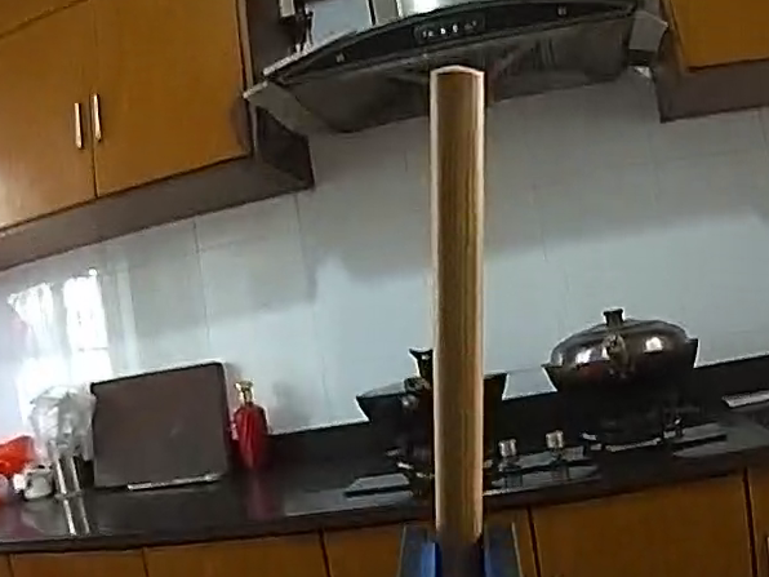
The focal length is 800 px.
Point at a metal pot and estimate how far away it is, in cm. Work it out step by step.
Location: (614, 353)
Opposite edges: (553, 352), (697, 343)
Apparent size = √((697 − 553)² + (352 − 343)²) = 144 px
Actual size ≈ 27.4 cm
Distance = focal length × actual size ÷ apparent size = 800 × 27.4 ÷ 144 = 152.2 cm
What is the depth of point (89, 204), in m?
1.624
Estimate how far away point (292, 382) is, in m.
1.906
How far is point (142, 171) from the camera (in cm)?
158.1
